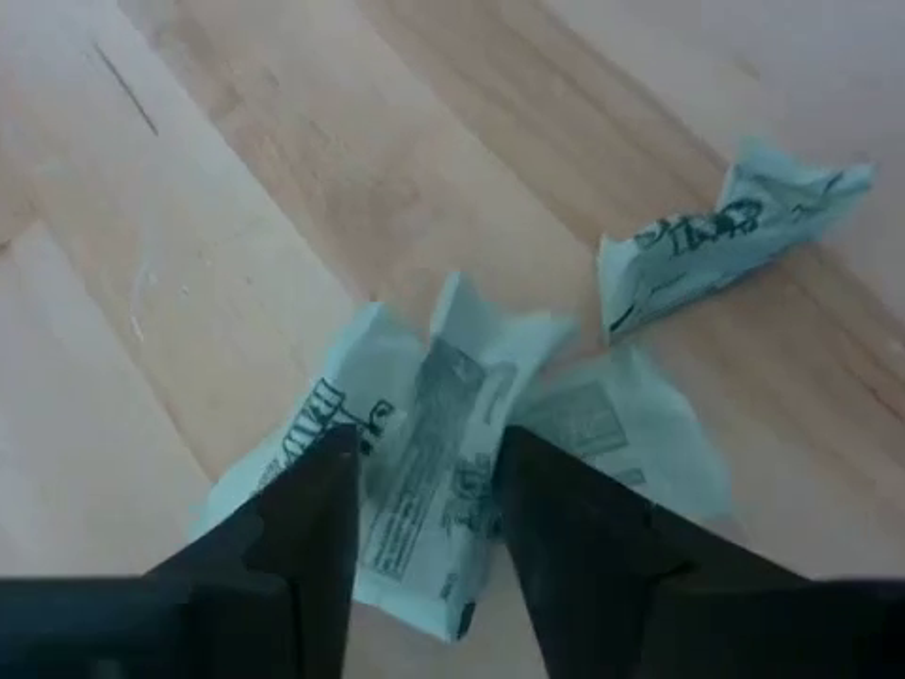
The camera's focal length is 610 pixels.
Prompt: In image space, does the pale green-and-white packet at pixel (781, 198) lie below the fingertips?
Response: No.

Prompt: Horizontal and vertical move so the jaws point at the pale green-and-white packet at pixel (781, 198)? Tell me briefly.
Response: Translate 0.062 m to the right and 0.043 m up.

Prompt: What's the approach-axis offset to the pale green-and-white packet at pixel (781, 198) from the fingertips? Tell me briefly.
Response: 0.014 m or so.

